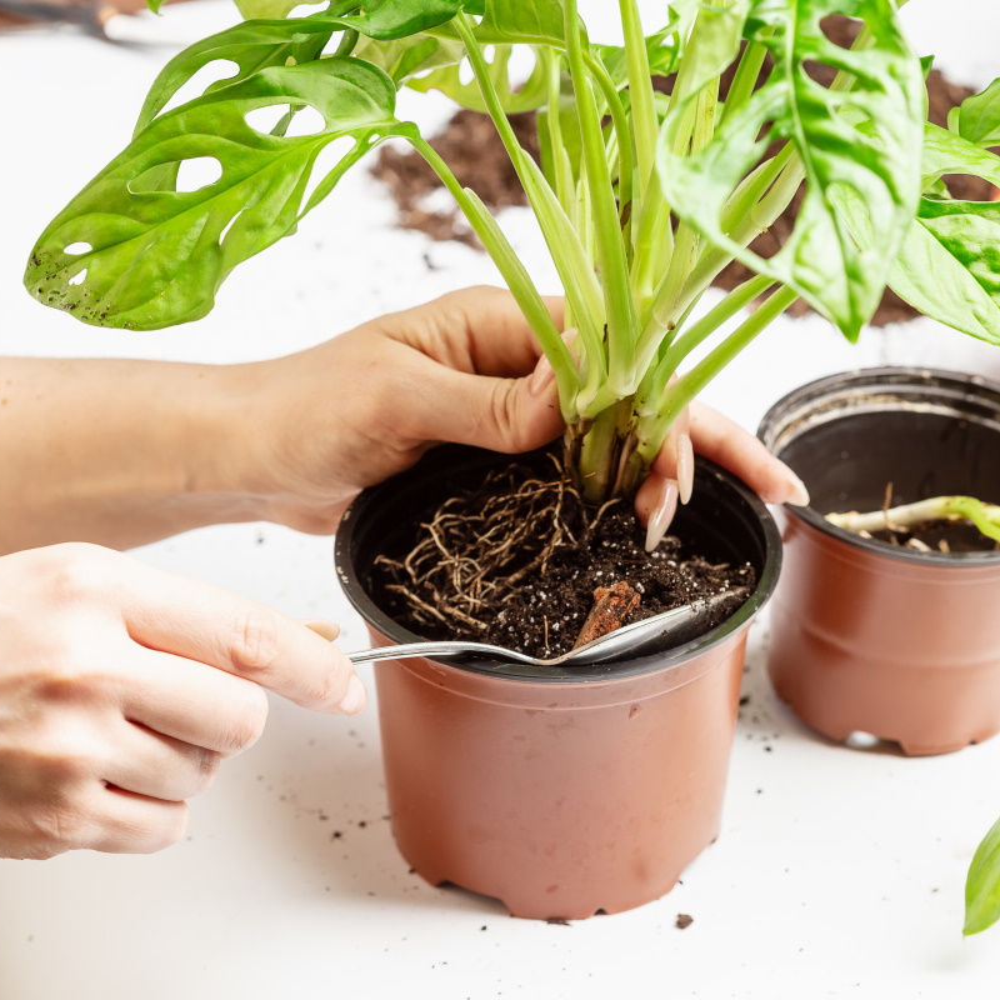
The brown plastic pot near (556, 730): how wide?
Options: 8 cm | 2 cm | 4 cm | 16 cm
16 cm
Depth to the brown plastic pot near (556, 730), please.
Options: 19 cm | 36 cm | 65 cm | 120 cm
65 cm
